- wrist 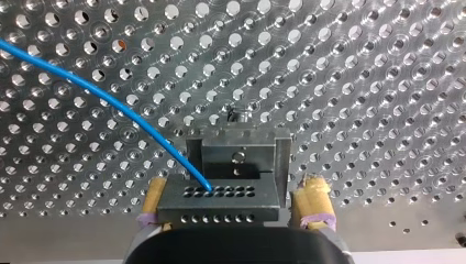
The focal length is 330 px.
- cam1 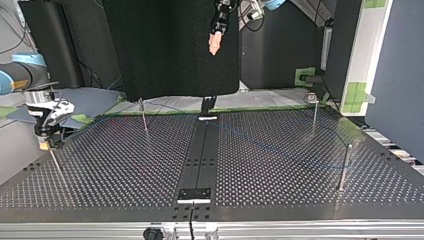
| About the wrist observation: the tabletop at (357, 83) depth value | 239 millimeters. |
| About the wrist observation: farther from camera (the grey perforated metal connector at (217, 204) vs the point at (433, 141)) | The point at (433, 141). |
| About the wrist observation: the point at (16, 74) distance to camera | 239 millimeters. |
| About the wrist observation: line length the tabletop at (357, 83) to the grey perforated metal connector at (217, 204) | 170 millimeters. |
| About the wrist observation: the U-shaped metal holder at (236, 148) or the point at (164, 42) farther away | The point at (164, 42). |
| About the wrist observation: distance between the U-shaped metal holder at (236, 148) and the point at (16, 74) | 203 millimeters. |
